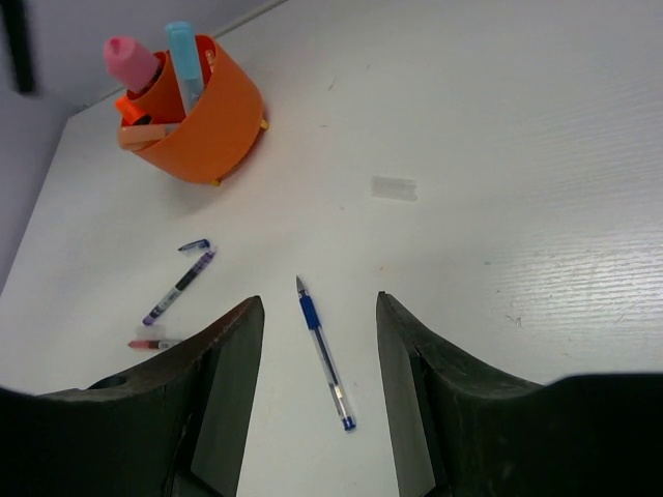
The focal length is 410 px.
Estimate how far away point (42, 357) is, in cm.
54.6
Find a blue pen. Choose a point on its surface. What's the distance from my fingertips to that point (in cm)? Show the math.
Where the fingertips would meet: pixel (319, 304), depth ≈ 14.9 cm
Blue pen: pixel (305, 300), depth ≈ 35.0 cm
Ahead = object depth - fingertip depth = 35.0 - 14.9 = 20.1 cm
Right of the fingertips ≈ -1.9 cm
Down from the fingertips ≈ 2.3 cm
Straight-line distance = sqrt(ahead^2 + right^2 + down^2) = sqrt(20.1^2 + (-1.9)^2 + 2.3^2) = 20.3 cm
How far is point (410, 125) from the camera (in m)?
0.369
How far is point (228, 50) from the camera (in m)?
0.591
